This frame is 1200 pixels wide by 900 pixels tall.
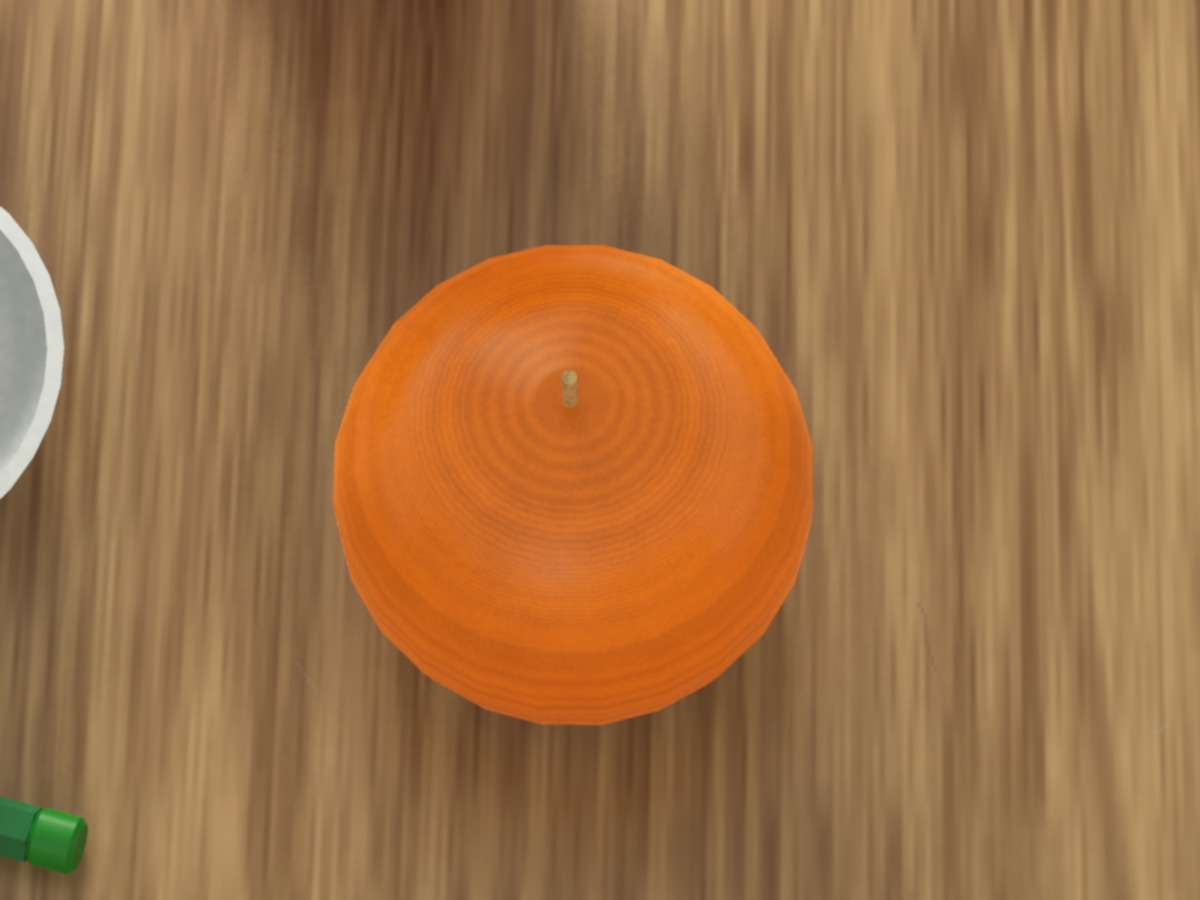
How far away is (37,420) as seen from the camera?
831mm

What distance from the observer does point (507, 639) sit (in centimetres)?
77.5

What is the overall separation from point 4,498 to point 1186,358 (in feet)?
0.724

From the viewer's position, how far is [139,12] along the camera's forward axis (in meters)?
0.885

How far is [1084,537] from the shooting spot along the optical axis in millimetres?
843

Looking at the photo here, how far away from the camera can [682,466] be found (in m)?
0.770

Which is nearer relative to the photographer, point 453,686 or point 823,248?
point 453,686

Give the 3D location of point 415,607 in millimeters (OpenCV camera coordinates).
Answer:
(-31, 27, 781)

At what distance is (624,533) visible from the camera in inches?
30.20

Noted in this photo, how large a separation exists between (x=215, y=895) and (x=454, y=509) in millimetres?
96

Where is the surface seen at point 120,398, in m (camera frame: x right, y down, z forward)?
(-0.089, -0.010, 0.855)

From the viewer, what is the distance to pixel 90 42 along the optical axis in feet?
2.895

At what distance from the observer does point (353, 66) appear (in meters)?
0.880

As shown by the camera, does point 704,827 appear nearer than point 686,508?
No

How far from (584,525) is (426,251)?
0.115 metres

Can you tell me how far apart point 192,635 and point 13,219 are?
8.4cm

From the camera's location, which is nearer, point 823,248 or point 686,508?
point 686,508

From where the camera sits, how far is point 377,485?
780mm

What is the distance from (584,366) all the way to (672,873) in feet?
0.337

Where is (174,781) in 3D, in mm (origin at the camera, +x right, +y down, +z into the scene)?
(-77, 60, 827)
